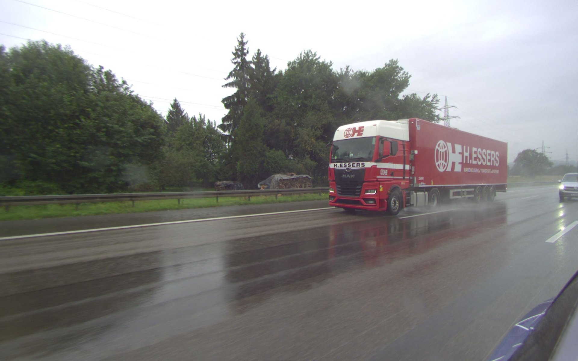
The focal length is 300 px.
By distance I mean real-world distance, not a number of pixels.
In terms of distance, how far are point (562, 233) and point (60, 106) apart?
2021 centimetres

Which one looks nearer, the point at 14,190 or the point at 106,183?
the point at 14,190

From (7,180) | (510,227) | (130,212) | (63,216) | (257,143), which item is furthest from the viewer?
(257,143)

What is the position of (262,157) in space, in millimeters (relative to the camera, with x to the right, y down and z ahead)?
(-2302, -1977, 30783)

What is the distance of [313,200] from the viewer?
18635 millimetres

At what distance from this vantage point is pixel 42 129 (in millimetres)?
14454

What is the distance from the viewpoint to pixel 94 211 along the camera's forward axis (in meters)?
11.7

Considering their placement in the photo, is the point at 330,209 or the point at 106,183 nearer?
the point at 330,209

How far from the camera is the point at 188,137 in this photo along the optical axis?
4832cm

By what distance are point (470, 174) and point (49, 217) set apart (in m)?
19.8

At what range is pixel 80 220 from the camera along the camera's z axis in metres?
11.5

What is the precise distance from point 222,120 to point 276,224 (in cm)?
3020

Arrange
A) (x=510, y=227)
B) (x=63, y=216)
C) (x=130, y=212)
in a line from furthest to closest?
(x=130, y=212)
(x=63, y=216)
(x=510, y=227)

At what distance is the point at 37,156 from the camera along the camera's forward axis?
1384 cm

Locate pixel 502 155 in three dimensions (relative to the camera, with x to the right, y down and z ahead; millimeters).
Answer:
(14674, -1411, 20198)

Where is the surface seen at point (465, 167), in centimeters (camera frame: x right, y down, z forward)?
(980, -51, 1621)

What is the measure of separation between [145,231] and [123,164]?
10.2 m

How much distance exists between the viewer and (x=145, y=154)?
20.0 metres

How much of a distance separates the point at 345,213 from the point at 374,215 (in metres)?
1.15

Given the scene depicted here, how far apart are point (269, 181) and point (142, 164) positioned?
37.9ft

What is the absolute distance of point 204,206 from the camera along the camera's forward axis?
1432cm

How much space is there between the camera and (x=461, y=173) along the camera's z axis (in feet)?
52.1

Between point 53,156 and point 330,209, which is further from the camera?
point 53,156
